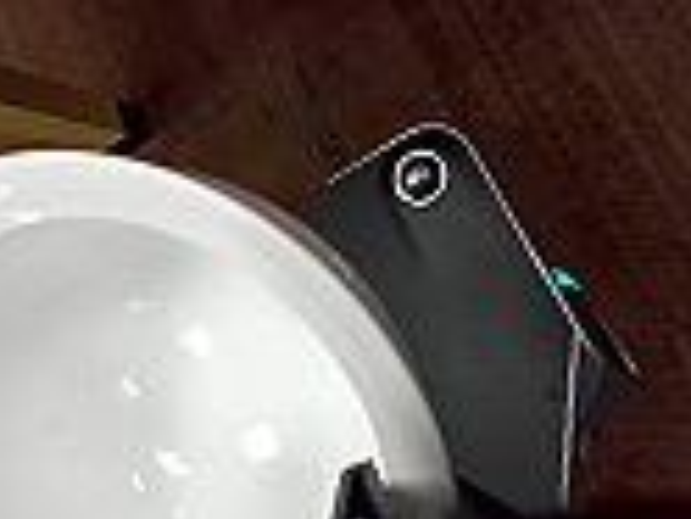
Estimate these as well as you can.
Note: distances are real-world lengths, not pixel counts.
The estimated distance from the spot at (688, 477) to the spot at (665, 136) is 0.438 m.
In this image, the depth of the spot at (688, 477) is roughly 0.668 m.
The segment joining the spot at (337, 108) and the spot at (114, 298) has a length of 0.725 m.
